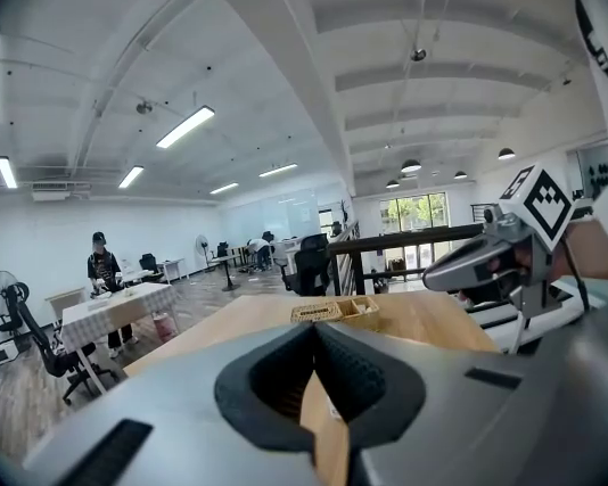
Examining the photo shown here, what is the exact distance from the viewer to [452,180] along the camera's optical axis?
5.316m

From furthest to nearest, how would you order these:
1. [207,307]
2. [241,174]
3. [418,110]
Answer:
[241,174] → [418,110] → [207,307]

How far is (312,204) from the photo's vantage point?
5.958 metres

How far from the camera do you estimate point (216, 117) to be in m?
2.976

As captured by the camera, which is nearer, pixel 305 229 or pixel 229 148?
pixel 229 148

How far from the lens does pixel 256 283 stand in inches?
161.29

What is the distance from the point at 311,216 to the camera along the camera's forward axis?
19.719 feet

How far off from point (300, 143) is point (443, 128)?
466.2 centimetres

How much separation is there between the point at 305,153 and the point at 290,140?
1035mm

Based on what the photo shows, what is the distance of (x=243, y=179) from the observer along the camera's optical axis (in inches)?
253.57

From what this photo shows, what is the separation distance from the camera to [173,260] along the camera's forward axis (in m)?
5.243

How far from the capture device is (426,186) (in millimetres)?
5679

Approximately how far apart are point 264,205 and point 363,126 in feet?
14.206

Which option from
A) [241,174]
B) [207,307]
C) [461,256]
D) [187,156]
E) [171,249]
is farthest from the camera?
[241,174]

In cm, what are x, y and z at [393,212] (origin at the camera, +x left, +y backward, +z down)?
(-347.8, -613.8, -118.6)

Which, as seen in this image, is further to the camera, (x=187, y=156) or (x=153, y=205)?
(x=153, y=205)

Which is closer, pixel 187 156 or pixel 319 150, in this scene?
pixel 187 156

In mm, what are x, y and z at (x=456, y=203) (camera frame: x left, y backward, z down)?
(-6151, -5436, -1573)

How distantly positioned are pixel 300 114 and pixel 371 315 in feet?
14.515

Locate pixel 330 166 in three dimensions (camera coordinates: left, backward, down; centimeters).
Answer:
(-92.4, -562.2, -267.0)

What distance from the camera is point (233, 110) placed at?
292.7 centimetres

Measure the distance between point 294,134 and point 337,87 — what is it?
6.316ft

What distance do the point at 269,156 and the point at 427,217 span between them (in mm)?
6391
